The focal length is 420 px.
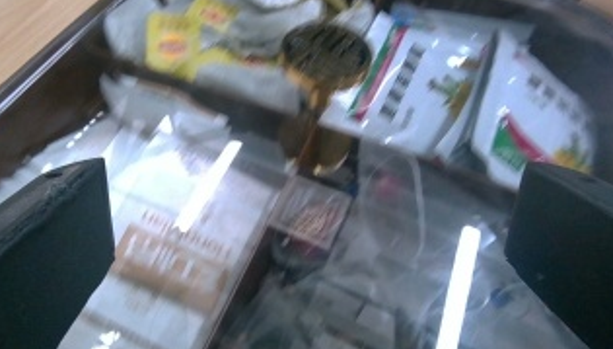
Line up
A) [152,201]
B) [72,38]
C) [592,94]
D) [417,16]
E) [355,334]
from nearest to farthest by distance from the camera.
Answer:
[355,334], [152,201], [72,38], [592,94], [417,16]

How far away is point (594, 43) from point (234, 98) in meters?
0.185

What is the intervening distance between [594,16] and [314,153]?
0.544 feet

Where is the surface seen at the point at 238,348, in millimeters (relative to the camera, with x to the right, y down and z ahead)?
(-21, 53, 129)

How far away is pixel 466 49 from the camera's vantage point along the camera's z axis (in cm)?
23.5

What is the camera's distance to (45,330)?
6.5cm

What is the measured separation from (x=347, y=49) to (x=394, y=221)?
66mm

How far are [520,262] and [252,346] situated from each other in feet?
0.264

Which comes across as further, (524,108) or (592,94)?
(592,94)

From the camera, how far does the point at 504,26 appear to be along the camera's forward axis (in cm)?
24.5

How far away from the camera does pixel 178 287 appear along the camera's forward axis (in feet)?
0.522

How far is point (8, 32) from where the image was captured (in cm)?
27.7

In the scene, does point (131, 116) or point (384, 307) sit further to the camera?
point (131, 116)

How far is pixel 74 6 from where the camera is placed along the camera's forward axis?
29.8 centimetres

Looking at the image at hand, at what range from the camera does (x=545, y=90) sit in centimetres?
20.1

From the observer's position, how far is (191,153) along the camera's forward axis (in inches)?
7.22

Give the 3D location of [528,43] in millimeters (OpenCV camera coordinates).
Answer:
(124, -73, 245)

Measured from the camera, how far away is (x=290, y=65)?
0.143 meters

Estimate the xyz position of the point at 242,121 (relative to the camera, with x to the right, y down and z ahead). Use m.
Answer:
(-0.029, -0.023, 0.186)

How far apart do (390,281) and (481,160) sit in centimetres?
6.2

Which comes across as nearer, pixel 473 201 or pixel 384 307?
pixel 384 307

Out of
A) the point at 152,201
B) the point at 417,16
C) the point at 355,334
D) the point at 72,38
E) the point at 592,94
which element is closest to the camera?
the point at 355,334

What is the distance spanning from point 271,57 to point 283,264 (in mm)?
116
